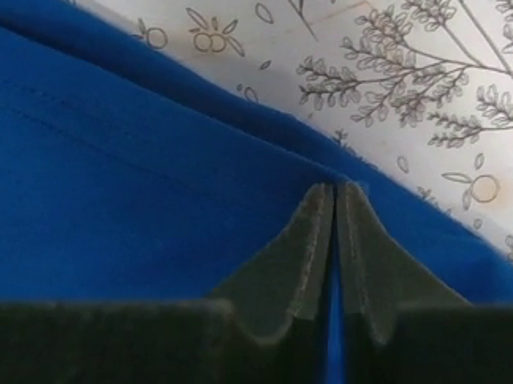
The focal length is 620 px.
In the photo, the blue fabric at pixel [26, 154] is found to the left of the gripper.
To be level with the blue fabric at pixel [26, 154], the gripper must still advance 19 millimetres.
